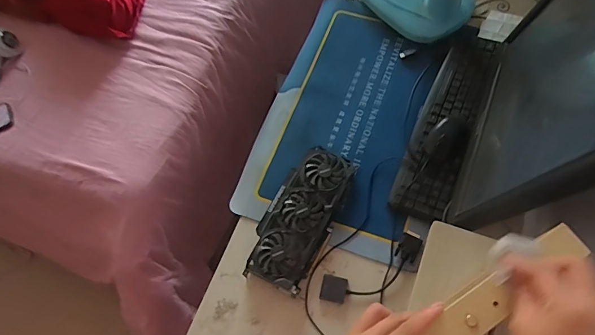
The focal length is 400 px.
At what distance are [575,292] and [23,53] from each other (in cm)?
146.6

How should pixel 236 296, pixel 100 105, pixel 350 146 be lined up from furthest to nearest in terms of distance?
1. pixel 100 105
2. pixel 350 146
3. pixel 236 296

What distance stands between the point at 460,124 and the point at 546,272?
51.3 cm

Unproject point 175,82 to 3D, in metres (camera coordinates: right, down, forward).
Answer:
(-0.329, -0.231, 1.128)

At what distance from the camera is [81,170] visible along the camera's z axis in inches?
43.62

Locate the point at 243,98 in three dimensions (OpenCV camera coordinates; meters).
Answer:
(-0.179, -0.232, 1.362)

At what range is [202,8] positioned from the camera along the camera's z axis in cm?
127.0

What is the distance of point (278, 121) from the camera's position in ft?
2.899

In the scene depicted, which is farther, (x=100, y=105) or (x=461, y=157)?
(x=100, y=105)

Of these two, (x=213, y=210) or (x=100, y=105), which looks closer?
(x=100, y=105)

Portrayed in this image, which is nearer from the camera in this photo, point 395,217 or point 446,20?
point 395,217

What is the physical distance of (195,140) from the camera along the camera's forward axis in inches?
47.65

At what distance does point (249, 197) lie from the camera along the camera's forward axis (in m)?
0.825

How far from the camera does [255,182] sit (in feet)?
2.731

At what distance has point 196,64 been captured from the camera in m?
1.189

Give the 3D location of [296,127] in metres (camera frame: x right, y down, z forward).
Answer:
(-0.002, -0.086, 0.877)

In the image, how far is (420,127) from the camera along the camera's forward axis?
83.0cm

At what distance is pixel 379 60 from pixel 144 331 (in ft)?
3.145

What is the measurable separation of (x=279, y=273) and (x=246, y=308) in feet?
0.292

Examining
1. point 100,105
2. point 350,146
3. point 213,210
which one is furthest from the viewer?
point 213,210

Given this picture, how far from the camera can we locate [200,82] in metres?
1.181

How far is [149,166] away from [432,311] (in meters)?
0.910

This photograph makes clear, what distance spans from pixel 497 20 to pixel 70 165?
3.721 ft
